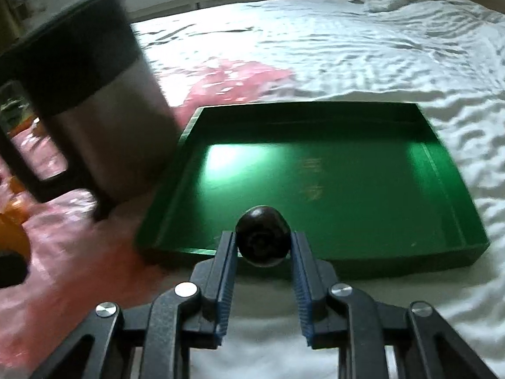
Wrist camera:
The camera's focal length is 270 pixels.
Q: If I poke the rumpled white cover at <489, 94> on its left side, will it slide toward the centre of the photo?
A: no
Q: Is the left half of the image free of the part of the rumpled white cover at <489, 94>?
A: yes
